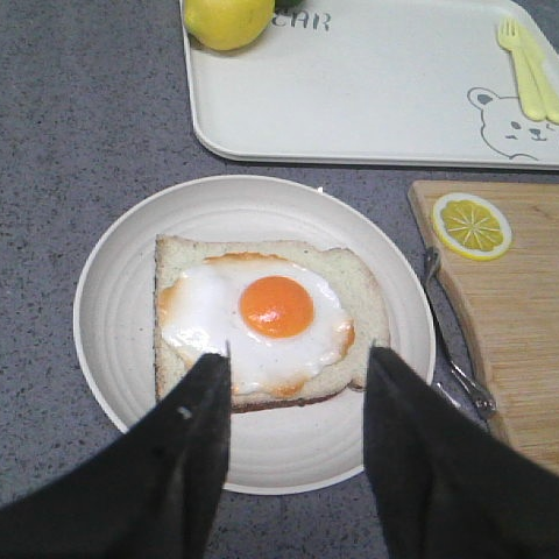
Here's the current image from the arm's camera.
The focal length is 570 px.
The gripper should back off from the egg; which way should it move sideways?

Right

Which horizontal direction does the bread take toward the egg in this image, right or left?

Left

Would the fingertips move past the egg with the gripper advancing 100 millimetres?

No

